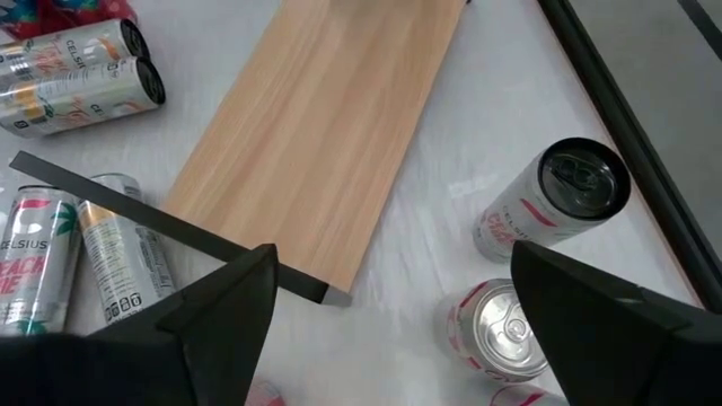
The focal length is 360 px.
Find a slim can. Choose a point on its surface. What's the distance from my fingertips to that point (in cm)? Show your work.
Where the fingertips would meet: pixel (393, 264), depth ≈ 10.9 cm
Slim can: pixel (568, 193), depth ≈ 22.1 cm
Ahead = object depth - fingertip depth = 22.1 - 10.9 = 11.2 cm
Right of the fingertips ≈ 11.8 cm
Down from the fingertips ≈ -2.4 cm
Straight-line distance = √(ahead² + right² + down²) = √(11.2² + 11.8² + (-2.4)²) = 16.4 cm
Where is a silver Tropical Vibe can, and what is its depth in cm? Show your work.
Location: (51, 105)
Opposite edges: (73, 71), (86, 125)
Span in pixels = √((86 - 73)² + (125 - 71)²) = 56 px
True span ≈ 5.7 cm
Depth = focal length · true span / span in pixels = 360 · 5.7 / 56 = 36.6 cm
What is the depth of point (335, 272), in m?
0.321
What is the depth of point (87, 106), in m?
0.389
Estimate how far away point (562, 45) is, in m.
0.440
